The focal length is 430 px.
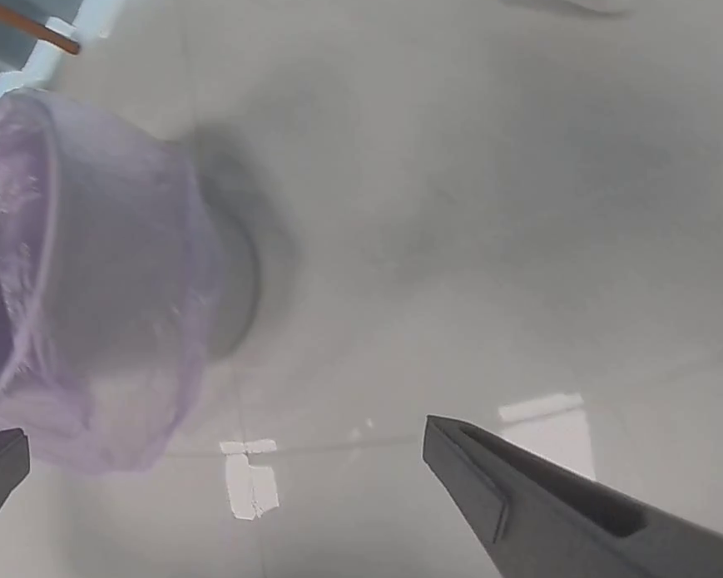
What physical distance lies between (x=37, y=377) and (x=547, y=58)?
1.441 feet

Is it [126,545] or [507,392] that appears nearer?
[507,392]

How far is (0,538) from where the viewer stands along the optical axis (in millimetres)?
542

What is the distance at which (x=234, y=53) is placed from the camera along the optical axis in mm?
457

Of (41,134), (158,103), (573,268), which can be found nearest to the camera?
(41,134)

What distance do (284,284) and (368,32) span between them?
268 mm

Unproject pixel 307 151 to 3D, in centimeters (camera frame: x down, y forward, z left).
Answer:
(-13.4, 40.9, 4.9)

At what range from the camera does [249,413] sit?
0.40 m

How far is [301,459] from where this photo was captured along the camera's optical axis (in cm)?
38.0

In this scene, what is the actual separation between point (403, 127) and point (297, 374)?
0.792 feet

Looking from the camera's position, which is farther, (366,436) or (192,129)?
(192,129)

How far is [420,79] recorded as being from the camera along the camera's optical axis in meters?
0.37

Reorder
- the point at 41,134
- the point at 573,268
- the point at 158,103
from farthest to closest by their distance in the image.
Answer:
the point at 158,103
the point at 573,268
the point at 41,134

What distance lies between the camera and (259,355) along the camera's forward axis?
1.334 feet

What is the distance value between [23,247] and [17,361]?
0.06 meters

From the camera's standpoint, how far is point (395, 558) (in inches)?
13.45

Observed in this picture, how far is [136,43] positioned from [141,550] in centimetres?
71.6

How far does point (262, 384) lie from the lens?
1.321 feet

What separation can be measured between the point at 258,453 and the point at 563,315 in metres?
0.29

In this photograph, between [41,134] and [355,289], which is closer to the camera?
[41,134]

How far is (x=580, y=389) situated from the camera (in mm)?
313

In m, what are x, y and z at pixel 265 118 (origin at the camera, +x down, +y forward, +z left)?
(-0.182, 0.430, 0.097)

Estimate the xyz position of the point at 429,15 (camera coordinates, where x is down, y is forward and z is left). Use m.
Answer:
(-0.256, 0.375, -0.079)
